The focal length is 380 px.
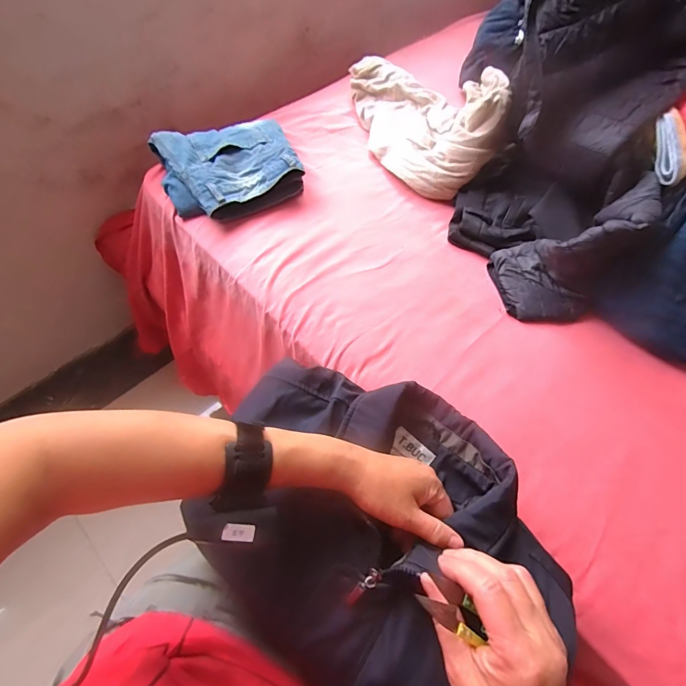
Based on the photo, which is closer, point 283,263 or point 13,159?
point 283,263

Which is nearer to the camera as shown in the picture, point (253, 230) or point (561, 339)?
point (561, 339)

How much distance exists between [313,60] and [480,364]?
97.7 centimetres

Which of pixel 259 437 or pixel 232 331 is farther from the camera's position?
pixel 232 331

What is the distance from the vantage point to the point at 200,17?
0.793 meters

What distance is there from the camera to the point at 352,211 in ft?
2.410

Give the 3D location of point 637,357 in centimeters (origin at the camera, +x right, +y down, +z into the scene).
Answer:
(47.0, 2.3, 60.9)

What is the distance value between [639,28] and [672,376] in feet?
1.707

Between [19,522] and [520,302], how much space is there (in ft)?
2.127

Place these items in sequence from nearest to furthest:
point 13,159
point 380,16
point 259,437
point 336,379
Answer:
point 259,437 < point 336,379 < point 13,159 < point 380,16

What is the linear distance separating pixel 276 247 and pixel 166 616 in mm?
537

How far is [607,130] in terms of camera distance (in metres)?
0.579

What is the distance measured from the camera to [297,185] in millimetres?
722

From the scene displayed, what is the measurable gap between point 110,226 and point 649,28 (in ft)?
3.586

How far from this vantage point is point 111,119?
2.665 ft

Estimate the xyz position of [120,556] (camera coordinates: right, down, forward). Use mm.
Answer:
(-514, 493, 882)

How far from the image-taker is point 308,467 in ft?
1.026

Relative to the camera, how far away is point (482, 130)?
0.678 m

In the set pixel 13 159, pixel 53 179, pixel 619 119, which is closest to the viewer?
pixel 619 119

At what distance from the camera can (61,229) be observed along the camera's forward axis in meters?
0.966

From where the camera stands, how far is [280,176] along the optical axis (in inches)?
27.50

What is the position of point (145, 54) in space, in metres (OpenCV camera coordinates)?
(-0.403, -0.590, 0.780)

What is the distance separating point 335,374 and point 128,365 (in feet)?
3.150
